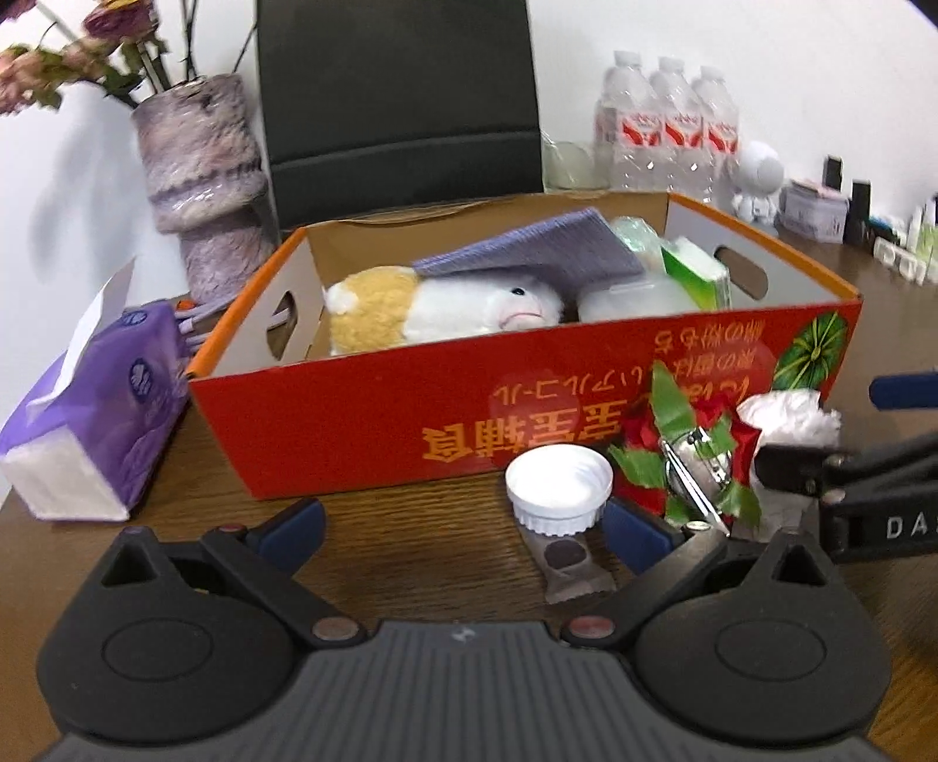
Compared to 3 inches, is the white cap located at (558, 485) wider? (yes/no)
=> No
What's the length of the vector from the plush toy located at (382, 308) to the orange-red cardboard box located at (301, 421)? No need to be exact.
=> About 3 inches
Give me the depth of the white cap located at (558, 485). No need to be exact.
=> About 6 inches
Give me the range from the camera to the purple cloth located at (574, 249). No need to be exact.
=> About 8 inches
